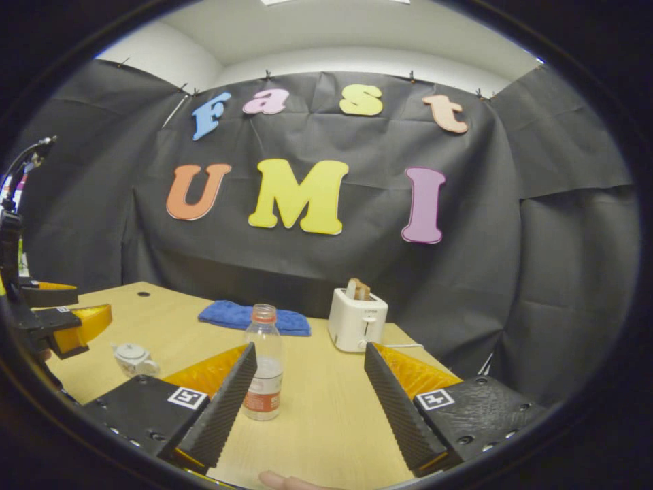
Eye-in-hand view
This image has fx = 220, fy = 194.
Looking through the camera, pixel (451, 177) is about 675 mm away.
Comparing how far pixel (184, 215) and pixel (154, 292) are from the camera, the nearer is pixel (154, 292).
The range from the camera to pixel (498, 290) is 608 mm.
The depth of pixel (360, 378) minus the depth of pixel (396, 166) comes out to -341 mm.
